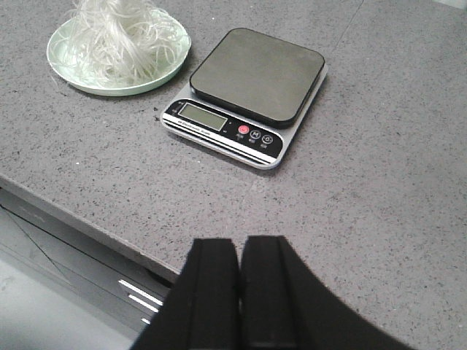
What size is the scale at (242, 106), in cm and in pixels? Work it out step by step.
True span ≈ 14.0 cm
Edges: (197, 68), (301, 121)
Span in the image = √((301 − 197)² + (121 − 68)²) = 117 px
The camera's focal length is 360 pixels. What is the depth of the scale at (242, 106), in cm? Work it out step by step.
Distance = focal length × true span ÷ span in the image = 360 × 14.0 ÷ 117 = 43.1 cm
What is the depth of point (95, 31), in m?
0.43
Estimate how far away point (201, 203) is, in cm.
36.9
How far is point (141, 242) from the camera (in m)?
0.34
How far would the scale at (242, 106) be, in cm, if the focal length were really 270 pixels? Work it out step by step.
Distance = focal length × true span ÷ span in the image = 270 × 14.0 ÷ 117 = 32.3 cm
